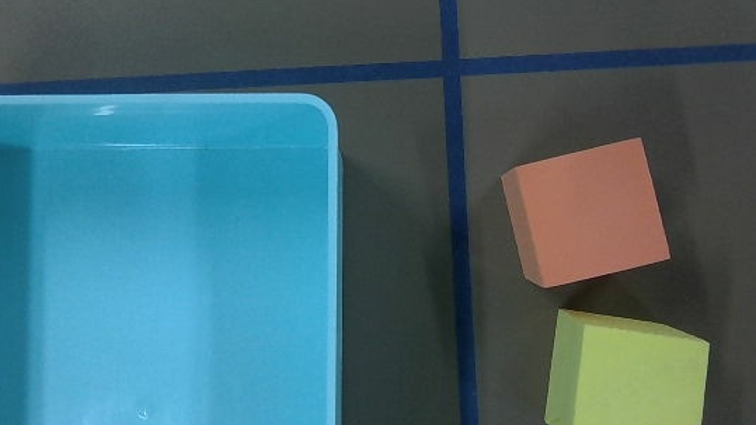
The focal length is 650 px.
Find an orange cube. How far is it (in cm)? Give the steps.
Pixel: (585, 218)
Endpoints: (570, 154), (599, 275)
Span in the image = sqrt((599 - 570)^2 + (275 - 154)^2) = 124 px
Physical span: about 6.0 cm
Depth = focal length * physical span / span in the image = 650 * 6.0 / 124 = 31.5 cm
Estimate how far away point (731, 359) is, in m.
0.369
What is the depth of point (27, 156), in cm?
38.3
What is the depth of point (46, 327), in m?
0.377
